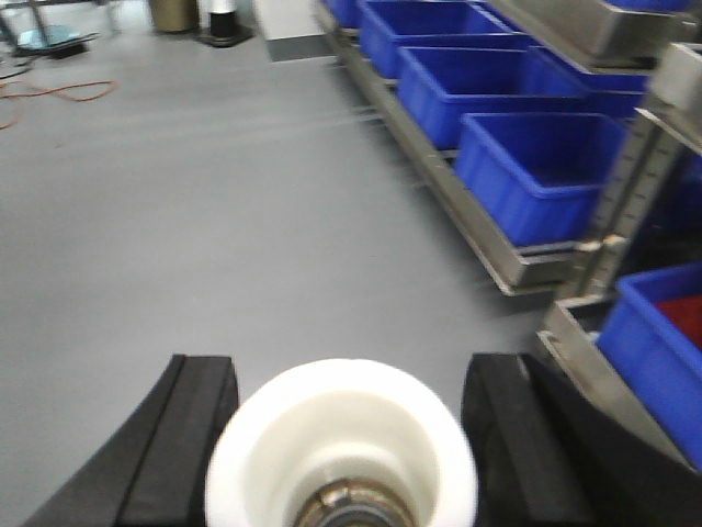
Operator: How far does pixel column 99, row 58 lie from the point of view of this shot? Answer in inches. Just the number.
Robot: 84.7
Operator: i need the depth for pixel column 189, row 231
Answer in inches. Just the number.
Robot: 53.8
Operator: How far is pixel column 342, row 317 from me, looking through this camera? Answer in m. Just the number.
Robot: 1.168
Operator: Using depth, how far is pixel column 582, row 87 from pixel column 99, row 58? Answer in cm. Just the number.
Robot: 178.0
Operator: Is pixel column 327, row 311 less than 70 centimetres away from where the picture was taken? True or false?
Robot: false
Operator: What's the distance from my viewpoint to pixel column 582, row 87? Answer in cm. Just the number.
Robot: 142.1
